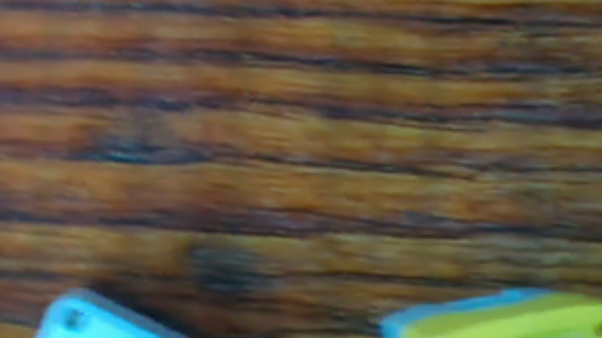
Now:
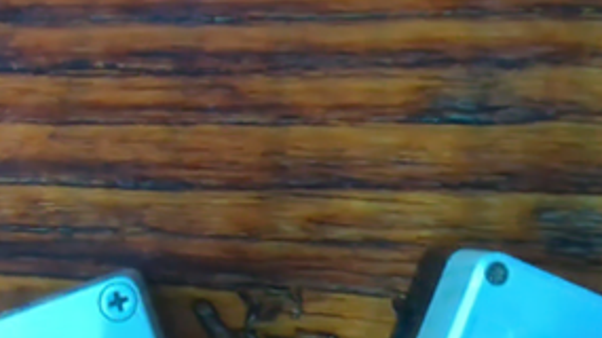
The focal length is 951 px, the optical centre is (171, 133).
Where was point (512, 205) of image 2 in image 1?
[166, 242]
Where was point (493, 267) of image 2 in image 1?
[73, 314]
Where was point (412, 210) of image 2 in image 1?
[71, 243]
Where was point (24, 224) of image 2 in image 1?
out of view
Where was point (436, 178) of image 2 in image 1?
[95, 213]
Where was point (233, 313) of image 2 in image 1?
out of view
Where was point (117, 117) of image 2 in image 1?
out of view
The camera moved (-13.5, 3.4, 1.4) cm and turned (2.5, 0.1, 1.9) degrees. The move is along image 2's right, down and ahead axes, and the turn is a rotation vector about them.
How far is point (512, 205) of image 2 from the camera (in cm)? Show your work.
In image 1: (166, 242)
Lens distortion: small
Corrected for the turn = (166, 242) rotated by (-2.5, -0.1, -1.9) degrees = (169, 284)
Disparity in x = 169 − 512 = -343 px
Pixels from centre = 169 − 171 = -2 px
Depth = (focal length × move right − pixels from centre × move ahead) / disparity = (951 × (-13.5) − (-2) × 1.4) / (-343) = (-12838.5 − (-2.8)) / (-343) = -12835.7 / (-343) = 37.4 cm
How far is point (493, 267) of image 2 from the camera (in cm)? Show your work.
In image 1: (73, 314)
Lens distortion: small
Corrected for the turn = (73, 314) rotated by (-2.5, -0.1, -1.9) degrees = (77, 361)
Disparity in x = 77 − 493 = -416 px
Pixels from centre = 77 − 171 = -94 px
Depth = (focal length × move right − pixels from centre × move ahead) / disparity = (951 × (-13.5) − (-94) × 1.4) / (-416) = (-12838.5 − (-131.6)) / (-416) = -12706.9 / (-416) = 30.5 cm
